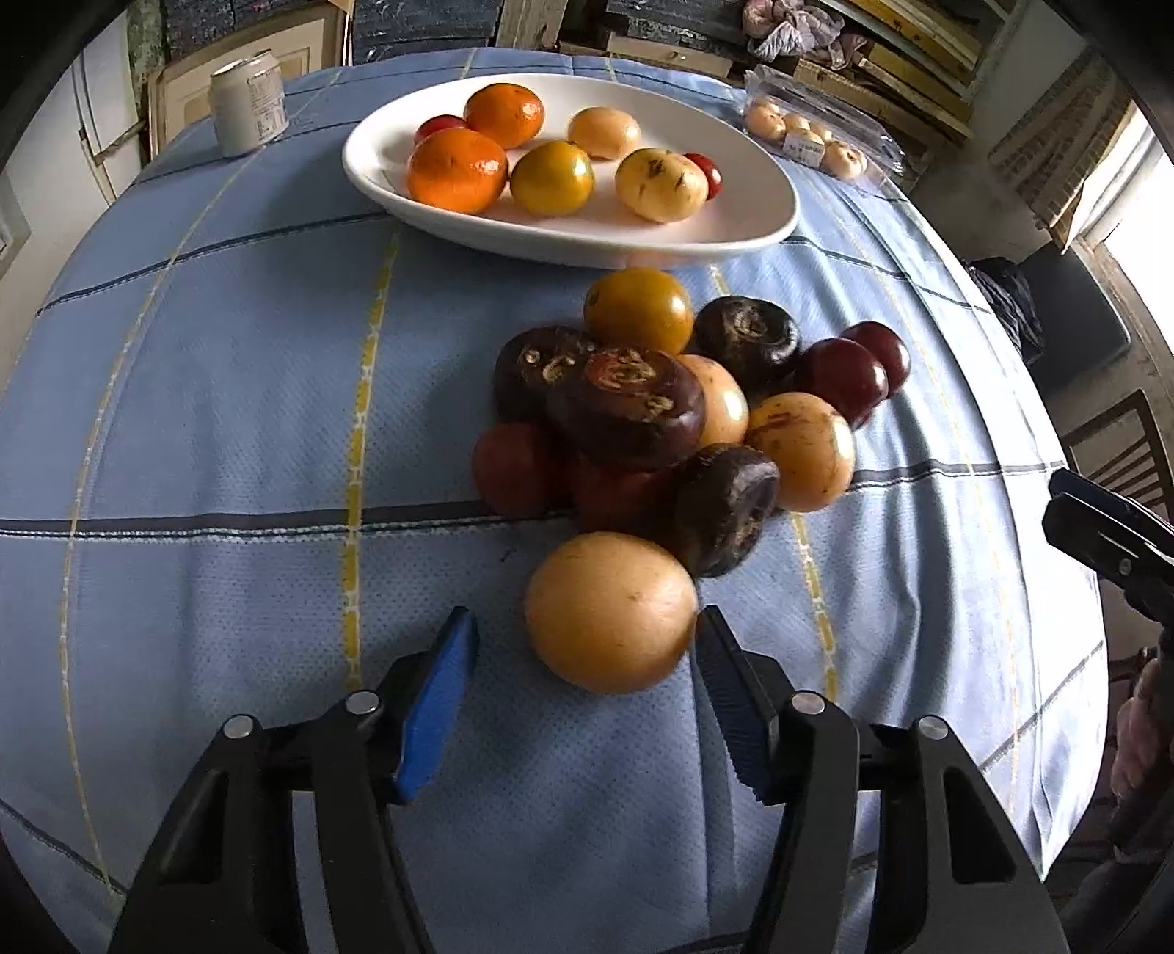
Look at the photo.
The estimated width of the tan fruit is 0.043 metres.
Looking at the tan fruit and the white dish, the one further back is the white dish.
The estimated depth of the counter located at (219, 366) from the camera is 0.136 metres.
